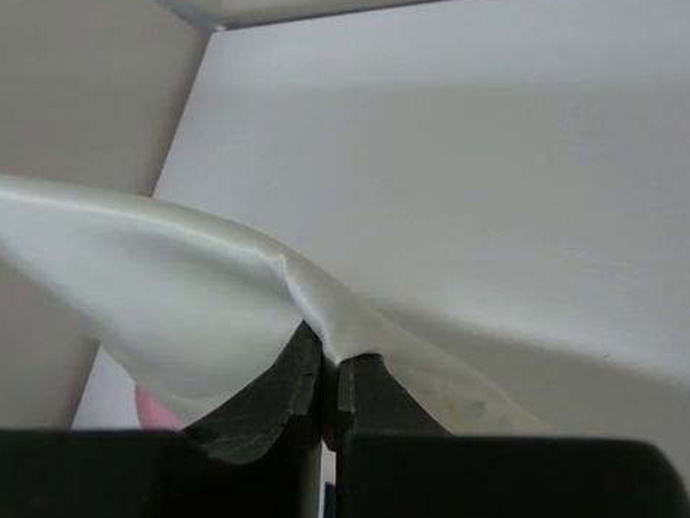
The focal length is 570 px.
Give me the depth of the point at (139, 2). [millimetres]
It's 899 mm away.
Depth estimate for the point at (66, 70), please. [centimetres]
Maybe 84.2 cm.
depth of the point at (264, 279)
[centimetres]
Estimated at 16.7 cm.
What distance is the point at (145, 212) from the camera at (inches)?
Approximately 7.4 in.
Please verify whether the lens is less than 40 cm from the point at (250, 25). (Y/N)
N
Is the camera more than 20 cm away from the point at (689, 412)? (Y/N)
Y
